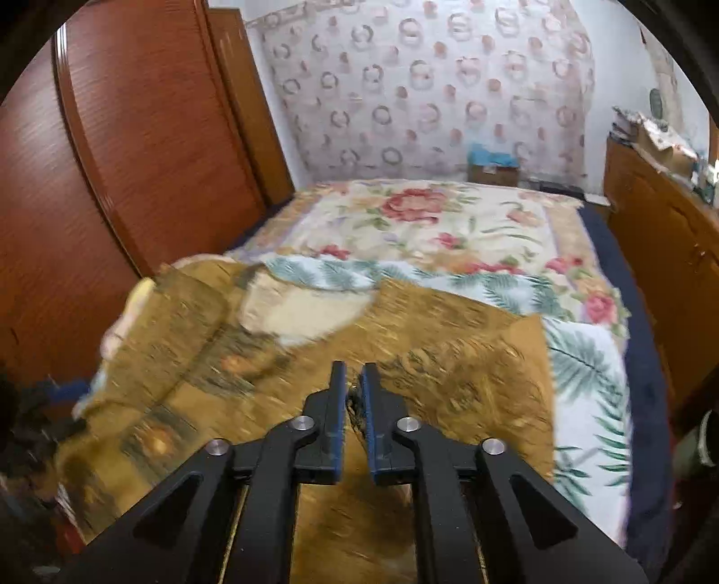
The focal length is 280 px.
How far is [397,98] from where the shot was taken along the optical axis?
1.47m

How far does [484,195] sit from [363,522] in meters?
1.21

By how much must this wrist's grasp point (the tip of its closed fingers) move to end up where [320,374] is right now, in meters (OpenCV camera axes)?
(-0.028, 0.031, 0.107)

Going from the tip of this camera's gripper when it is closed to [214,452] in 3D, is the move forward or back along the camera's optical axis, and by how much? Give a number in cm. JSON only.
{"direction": "back", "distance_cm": 6.8}

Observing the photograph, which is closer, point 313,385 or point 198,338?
point 313,385

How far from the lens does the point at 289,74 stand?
1.52 meters

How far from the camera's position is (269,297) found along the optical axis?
0.34m

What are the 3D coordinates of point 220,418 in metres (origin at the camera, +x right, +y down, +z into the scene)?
(-0.120, 0.111, 0.216)

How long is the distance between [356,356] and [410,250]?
65.2cm

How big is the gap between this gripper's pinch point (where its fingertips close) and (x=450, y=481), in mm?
80

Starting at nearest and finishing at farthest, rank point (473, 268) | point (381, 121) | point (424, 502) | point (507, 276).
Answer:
point (424, 502)
point (507, 276)
point (473, 268)
point (381, 121)

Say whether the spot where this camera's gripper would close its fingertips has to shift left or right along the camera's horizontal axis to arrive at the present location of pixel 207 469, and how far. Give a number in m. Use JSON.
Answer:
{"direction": "left", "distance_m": 0.038}

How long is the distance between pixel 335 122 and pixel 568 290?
185.3 centimetres

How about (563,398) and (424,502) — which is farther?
(563,398)

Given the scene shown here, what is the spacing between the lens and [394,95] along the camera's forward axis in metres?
1.46

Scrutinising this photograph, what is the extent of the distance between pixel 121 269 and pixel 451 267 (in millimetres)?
1074

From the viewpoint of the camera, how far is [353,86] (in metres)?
1.49

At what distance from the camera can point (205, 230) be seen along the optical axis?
1011 millimetres

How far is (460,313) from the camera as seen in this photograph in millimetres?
255

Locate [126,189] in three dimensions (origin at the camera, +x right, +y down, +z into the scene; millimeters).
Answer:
(-761, -367, 650)

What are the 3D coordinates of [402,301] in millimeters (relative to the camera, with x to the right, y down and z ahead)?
(52, 4, 281)

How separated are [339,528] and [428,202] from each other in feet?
3.66

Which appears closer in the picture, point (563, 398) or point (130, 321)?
point (563, 398)

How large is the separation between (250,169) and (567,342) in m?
1.37

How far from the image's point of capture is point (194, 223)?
3.137 ft

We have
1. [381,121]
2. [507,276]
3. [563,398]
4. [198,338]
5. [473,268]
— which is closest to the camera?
[563,398]

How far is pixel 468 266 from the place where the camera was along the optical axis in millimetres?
729
